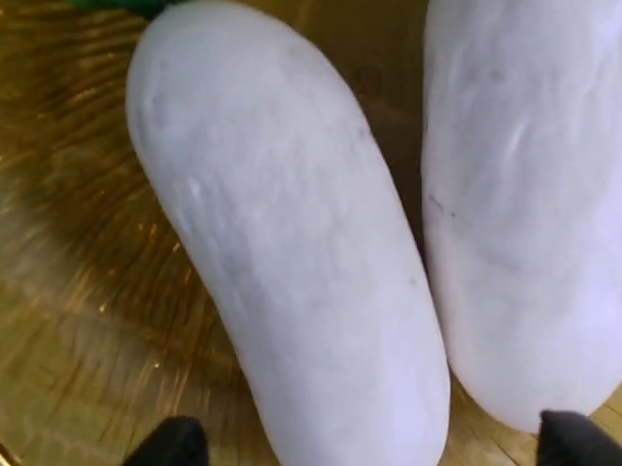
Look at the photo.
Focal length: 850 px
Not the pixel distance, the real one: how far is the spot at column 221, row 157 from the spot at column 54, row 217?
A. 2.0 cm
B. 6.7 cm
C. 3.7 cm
B
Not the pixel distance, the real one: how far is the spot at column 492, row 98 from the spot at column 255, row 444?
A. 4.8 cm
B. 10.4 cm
B
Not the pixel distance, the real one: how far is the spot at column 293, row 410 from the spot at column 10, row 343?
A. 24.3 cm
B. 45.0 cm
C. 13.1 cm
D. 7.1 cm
D
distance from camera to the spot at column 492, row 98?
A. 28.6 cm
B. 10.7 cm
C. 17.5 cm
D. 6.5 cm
C
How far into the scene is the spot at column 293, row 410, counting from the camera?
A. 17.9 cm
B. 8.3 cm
A
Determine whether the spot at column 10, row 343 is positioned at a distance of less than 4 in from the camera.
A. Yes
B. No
B
